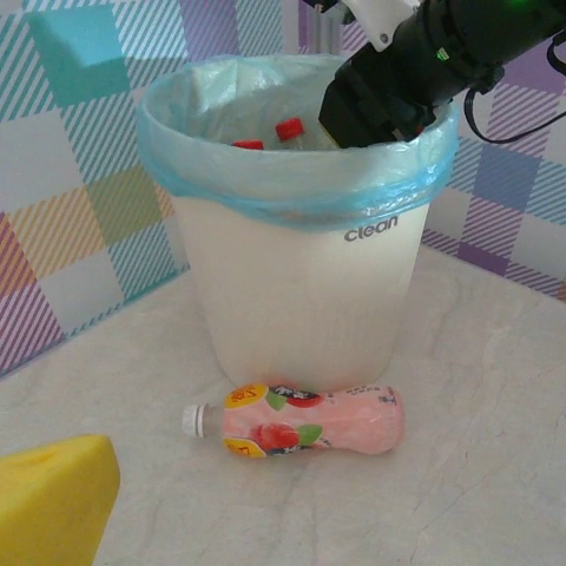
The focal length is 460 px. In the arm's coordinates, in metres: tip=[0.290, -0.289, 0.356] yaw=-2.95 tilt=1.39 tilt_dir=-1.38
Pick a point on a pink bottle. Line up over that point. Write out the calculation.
Pink bottle: at (315, 420)
Where the gripper would land: below the picture
Offset right in the picture ≈ -0.016 m
Offset up in the picture ≈ 0.217 m
Picture right, in the arm's axes = (cos(yaw), sin(yaw)) = (cos(-2.95), sin(-2.95)) = (-0.982, -0.190)
Picture up, in the arm's axes = (-sin(yaw), cos(yaw)) = (0.190, -0.982)
Move = offset right · picture right + offset up · picture up = -0.016 · (-0.982, -0.190) + 0.217 · (0.190, -0.982) = (0.057, -0.210) m
Goal = tip + move = (0.290, -0.289) + (0.057, -0.210) = (0.347, -0.499) m
Length of the move = √(0.057² + (-0.210)²) = 0.218 m
Already lined up (within 0.02 m)? 0.218 ≥ 0.02, so no
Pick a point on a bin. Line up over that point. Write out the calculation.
Bin: at (303, 284)
Where the gripper would land: below the picture
Offset right in the picture ≈ -0.028 m
Offset up in the picture ≈ 0.264 m
Picture right, in the arm's axes = (cos(yaw), sin(yaw)) = (cos(-2.95), sin(-2.95)) = (-0.982, -0.190)
Picture up, in the arm's axes = (-sin(yaw), cos(yaw)) = (0.190, -0.982)
Move = offset right · picture right + offset up · picture up = -0.028 · (-0.982, -0.190) + 0.264 · (0.190, -0.982) = (0.078, -0.254) m
Goal = tip + move = (0.290, -0.289) + (0.078, -0.254) = (0.368, -0.543) m
Length of the move = √(0.078² + (-0.254)²) = 0.266 m
Already lined up (within 0.02 m)? 0.266 ≥ 0.02, so no
